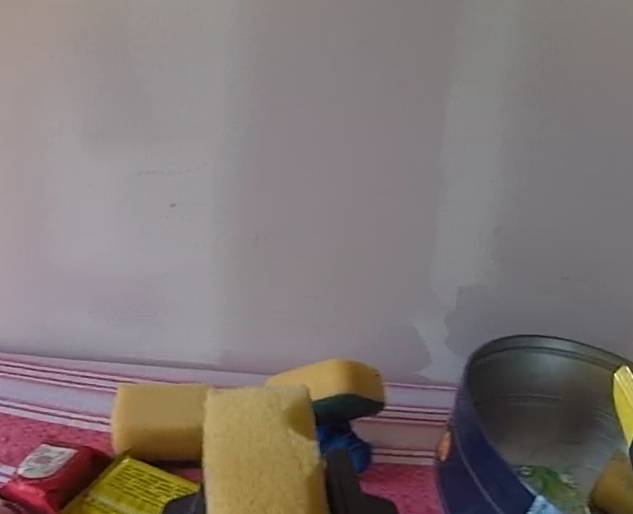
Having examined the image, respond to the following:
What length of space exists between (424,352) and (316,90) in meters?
0.231

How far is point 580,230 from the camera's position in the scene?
353mm

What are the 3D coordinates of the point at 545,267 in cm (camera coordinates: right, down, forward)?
(20.1, 0.0, 36.0)

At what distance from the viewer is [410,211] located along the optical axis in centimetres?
34.0

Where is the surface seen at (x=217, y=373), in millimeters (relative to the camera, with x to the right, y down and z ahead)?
(-81, 94, 350)

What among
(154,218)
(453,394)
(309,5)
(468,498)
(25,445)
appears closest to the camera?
(468,498)

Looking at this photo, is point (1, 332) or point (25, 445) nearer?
point (25, 445)

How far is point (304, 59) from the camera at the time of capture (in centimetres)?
30.3

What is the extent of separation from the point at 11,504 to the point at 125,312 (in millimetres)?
197

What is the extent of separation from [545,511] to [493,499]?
34 millimetres

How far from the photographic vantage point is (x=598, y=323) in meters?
0.380

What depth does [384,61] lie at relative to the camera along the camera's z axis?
30.7cm

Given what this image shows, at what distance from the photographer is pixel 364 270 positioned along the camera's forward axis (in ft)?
1.150

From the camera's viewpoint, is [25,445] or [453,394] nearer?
[25,445]

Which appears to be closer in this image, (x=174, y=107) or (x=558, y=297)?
(x=174, y=107)

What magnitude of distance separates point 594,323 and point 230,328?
0.347 m

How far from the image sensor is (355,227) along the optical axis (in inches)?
13.42

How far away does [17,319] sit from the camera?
1.103ft

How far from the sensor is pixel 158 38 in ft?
0.950

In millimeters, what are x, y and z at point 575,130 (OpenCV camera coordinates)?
(219, -118, 327)

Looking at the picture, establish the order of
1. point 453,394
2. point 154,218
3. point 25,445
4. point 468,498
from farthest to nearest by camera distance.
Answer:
1. point 453,394
2. point 154,218
3. point 25,445
4. point 468,498

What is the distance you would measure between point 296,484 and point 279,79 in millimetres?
288
